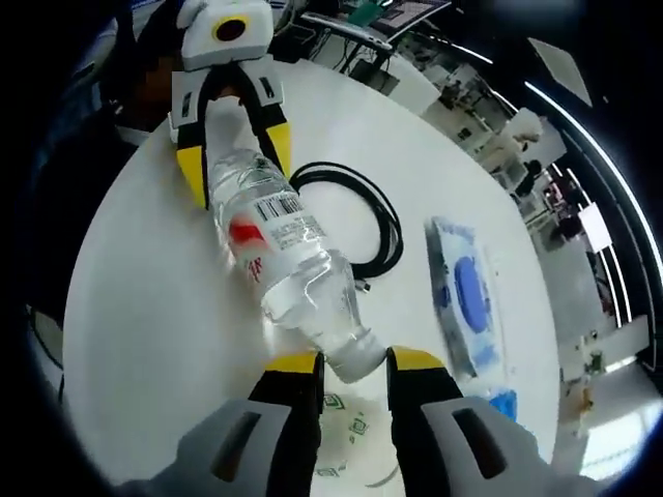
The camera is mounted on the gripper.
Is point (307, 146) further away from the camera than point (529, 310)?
Nope
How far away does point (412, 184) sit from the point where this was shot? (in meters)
Around 0.333 m
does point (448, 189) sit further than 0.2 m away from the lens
Yep
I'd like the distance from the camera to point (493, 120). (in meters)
Around 3.584 m
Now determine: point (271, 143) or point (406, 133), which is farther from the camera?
Point (406, 133)
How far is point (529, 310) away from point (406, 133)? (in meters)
Around 0.548 m
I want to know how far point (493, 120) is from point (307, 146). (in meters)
Around 5.516 m
